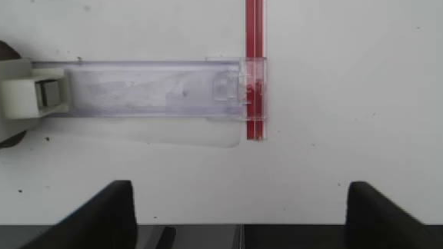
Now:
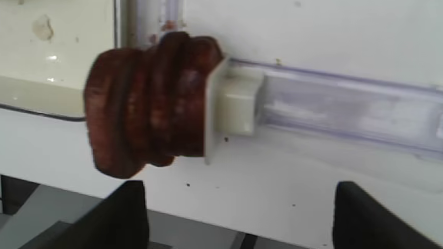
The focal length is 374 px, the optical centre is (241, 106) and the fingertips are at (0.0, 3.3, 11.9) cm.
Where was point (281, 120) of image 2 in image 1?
[91, 110]
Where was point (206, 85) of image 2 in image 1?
out of view
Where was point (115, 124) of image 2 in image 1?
out of view
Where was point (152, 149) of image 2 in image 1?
out of view
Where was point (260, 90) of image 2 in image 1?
[54, 81]
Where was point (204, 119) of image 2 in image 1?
out of view
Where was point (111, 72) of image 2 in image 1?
out of view
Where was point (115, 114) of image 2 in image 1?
out of view
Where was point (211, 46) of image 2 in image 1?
out of view
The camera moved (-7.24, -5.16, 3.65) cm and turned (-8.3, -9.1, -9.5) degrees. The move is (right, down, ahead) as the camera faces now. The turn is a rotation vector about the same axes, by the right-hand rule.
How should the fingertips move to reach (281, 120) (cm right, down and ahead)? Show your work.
In image 1: (91, 110)
Lens distortion: small
Corrected for the turn = (91, 110) rotated by (8.3, 9.1, 9.5) degrees = (160, 38)
Disparity in x = 160 - 281 = -121 px
Pixels from centre = 160 - 241 = -81 px
Depth = (focal length × move right - pixels from centre × move ahead) / disparity = (374 × (-7.24) - (-81) × 3.65) / (-121) = (-2707.76 - (-295.65)) / (-121) = -2412.11 / (-121) = 19.9 cm
Right of the camera = (x - centre x) × depth / focal length = (281 - 241) × 19.9 / 374 = 2.1 cm
Down from the camera = (y - centre y) × depth / focal length = (120 - 106) × 19.9 / 374 = 0.7 cm
From the fingertips = (right, down, depth) - fingertips = (2.1, 0.7, 19.9) - (0.0, 3.3, 11.9) = (2.1, -2.6, 8.0) cm
Between the fingers? no
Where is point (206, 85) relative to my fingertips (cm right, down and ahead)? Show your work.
In image 1: out of view, so can't triangulate
Depth ≈ 15.1 cm
Right of the camera = (x - centre x) × depth / focal length = (206 - 241) × 15.1 / 374 = -1.4 cm
Down from the camera = (y - centre y) × depth / focal length = (85 - 106) × 15.1 / 374 = -0.8 cm
From the fingertips = (right, down, depth) - fingertips = (-1.4, -0.8, 15.1) - (0.0, 3.3, 11.9) = (-1.4, -4.1, 3.2) cm
Between the fingers? no
